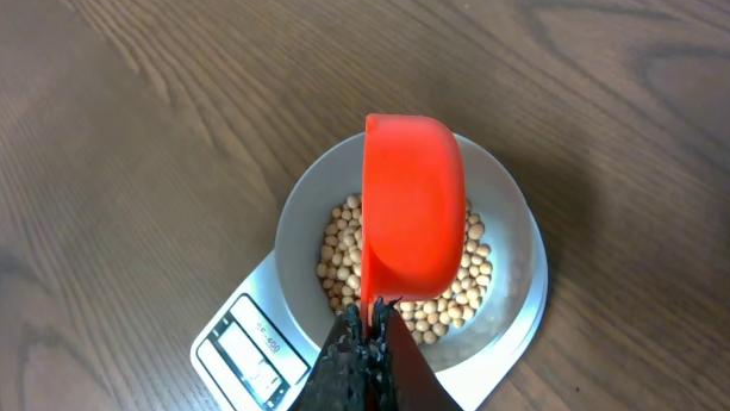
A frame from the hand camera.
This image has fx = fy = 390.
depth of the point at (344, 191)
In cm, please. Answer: 22.2 cm
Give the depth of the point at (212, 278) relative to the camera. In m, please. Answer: 0.286 m
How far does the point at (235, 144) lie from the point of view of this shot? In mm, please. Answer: 322 mm
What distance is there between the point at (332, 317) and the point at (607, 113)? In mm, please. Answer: 225 mm
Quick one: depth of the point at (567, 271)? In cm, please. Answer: 23.5 cm
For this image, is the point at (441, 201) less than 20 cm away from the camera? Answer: Yes
